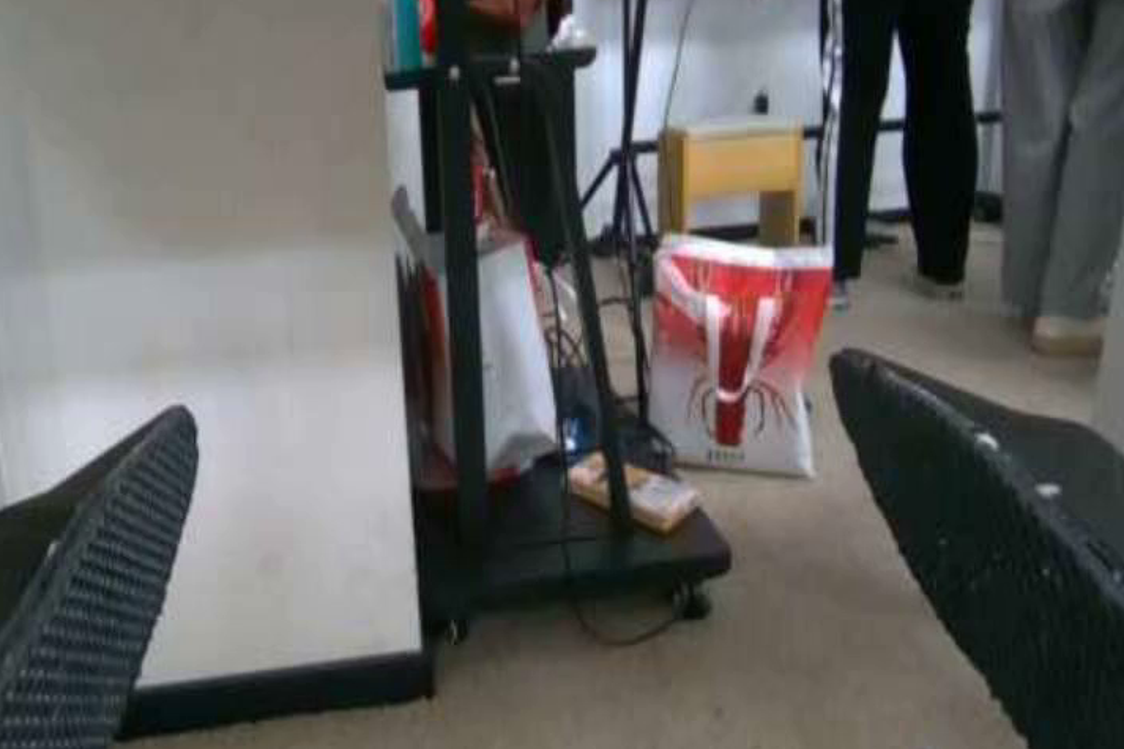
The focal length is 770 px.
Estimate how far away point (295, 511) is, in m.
0.897
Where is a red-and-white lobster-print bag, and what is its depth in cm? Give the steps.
Position in the image: (741, 311)
Edges: (654, 349), (811, 361)
Size in pixels = sqrt((811 - 654)^2 + (361 - 349)^2) = 157 px
True size: about 26.3 cm
Depth = focal length * true size / size in pixels = 770 * 26.3 / 157 = 129.0 cm
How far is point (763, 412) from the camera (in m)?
1.358
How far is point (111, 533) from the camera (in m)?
0.088
